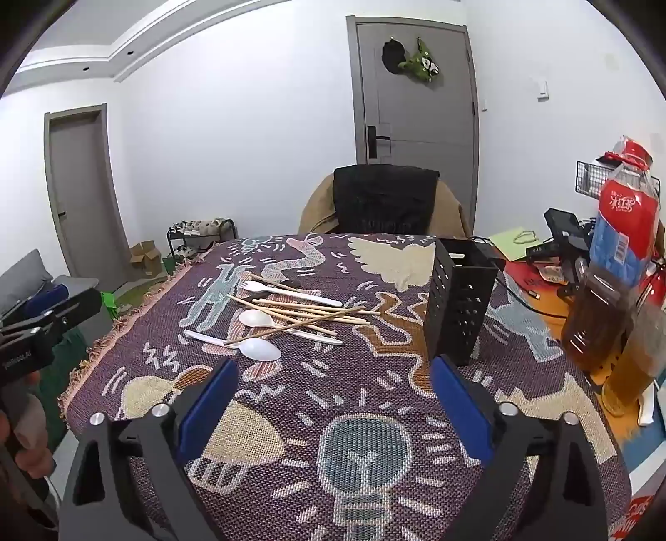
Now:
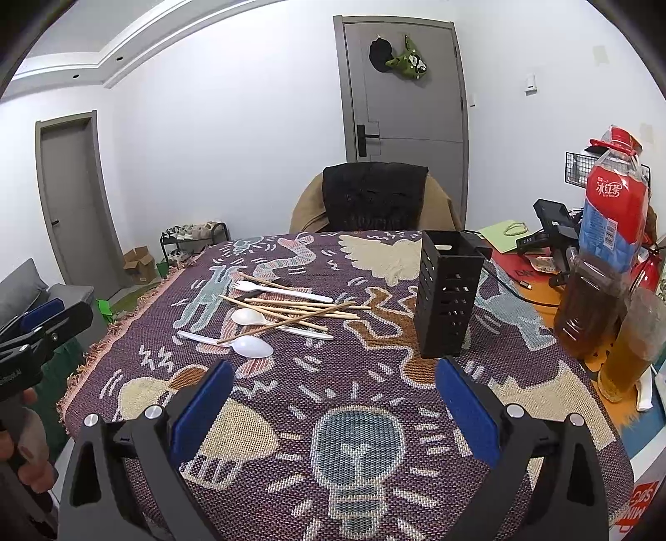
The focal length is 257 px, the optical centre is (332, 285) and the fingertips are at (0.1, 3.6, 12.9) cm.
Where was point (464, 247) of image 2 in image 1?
[476, 256]
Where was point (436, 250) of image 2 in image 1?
[450, 259]
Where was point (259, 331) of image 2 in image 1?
[267, 334]
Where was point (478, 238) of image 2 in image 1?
[489, 246]
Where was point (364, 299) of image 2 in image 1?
[373, 304]
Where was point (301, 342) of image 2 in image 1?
[310, 347]
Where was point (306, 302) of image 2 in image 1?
[315, 305]
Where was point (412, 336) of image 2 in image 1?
[421, 344]
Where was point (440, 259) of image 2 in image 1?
[454, 269]
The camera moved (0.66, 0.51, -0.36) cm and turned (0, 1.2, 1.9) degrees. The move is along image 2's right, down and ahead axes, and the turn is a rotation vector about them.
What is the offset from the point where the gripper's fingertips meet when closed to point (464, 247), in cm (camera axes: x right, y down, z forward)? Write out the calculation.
In image 1: (476, 256)
Lens distortion: too large to triangulate
Depth ≈ 23.5 cm
Right of the camera ≈ 13.4 cm
Down from the camera ≈ -3.9 cm
Offset = (right, down, depth) - fingertips = (13.4, -3.9, 23.5) - (0.1, 3.6, 12.9) = (13.3, -7.5, 10.6) cm
Would closing now pinch that exact spot? no
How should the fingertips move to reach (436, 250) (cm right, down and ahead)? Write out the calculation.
In image 1: (450, 259)
Lens distortion: small
Without the rotation = (450, 259) rotated by (0, -1.2, -1.9) degrees = (443, 255)
Disparity in x = 443 - 436 = 7 px, too small to triangulate
Depth ≈ 21.4 cm
Right of the camera ≈ 9.2 cm
Down from the camera ≈ -3.1 cm
Offset = (right, down, depth) - fingertips = (9.2, -3.1, 21.4) - (0.1, 3.6, 12.9) = (9.1, -6.7, 8.5) cm
Would closing now pinch that exact spot? no
